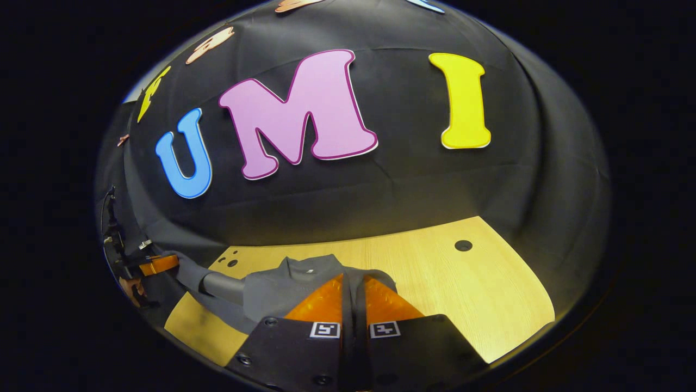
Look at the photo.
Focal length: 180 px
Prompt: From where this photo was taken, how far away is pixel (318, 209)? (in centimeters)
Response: 47.1 cm

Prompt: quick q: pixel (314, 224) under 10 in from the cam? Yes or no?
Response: No

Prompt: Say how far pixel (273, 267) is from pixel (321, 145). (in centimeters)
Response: 45.4 cm

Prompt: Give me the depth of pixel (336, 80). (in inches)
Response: 10.6 in

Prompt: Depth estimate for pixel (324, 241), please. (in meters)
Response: 0.577 m

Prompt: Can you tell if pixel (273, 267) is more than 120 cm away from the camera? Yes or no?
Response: No

